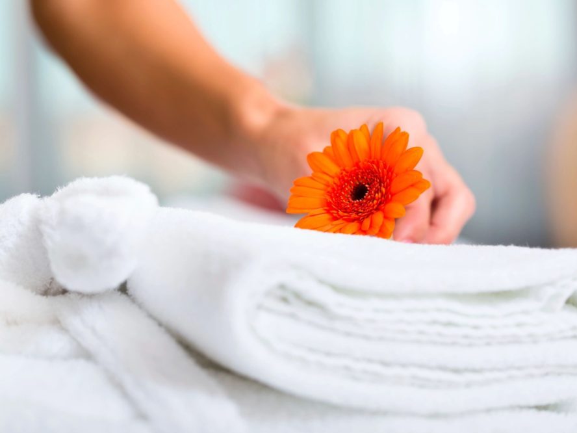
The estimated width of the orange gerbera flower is 8.2 centimeters.
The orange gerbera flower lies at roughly 57.3 centimeters from the camera.
